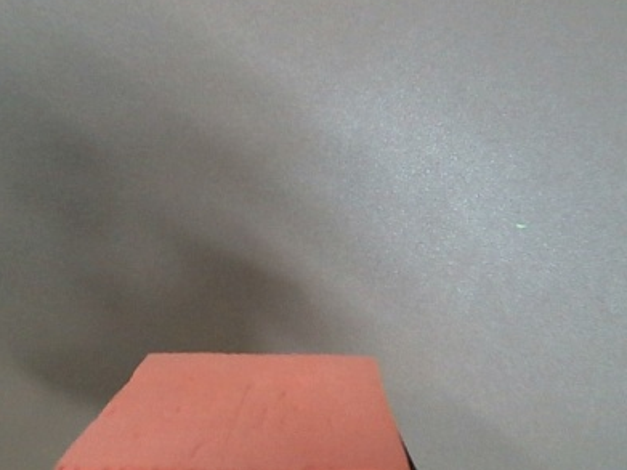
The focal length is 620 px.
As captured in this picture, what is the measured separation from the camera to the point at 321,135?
8.90 inches

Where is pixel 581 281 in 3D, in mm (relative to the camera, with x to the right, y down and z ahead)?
(100, 17, 234)

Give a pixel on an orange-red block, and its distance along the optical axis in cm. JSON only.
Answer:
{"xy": [238, 469], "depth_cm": 10.1}

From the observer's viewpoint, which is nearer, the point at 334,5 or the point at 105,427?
the point at 105,427

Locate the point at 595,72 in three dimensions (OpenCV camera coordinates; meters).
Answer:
(0.102, -0.059, 0.224)

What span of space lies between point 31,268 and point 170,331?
58 mm

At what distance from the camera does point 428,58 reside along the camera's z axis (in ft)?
0.732

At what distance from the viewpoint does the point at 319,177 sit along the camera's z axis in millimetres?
228

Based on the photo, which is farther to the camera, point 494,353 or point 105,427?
point 494,353

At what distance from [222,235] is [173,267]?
22mm

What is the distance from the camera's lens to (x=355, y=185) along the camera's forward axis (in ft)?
0.750

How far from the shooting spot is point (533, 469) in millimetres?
244

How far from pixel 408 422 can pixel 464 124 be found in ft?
0.376

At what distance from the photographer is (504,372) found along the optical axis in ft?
0.783

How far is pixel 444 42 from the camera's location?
0.222 m

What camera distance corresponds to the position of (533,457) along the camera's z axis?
0.798 feet

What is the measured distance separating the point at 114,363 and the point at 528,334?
15.7cm

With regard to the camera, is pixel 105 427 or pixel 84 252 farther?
pixel 84 252
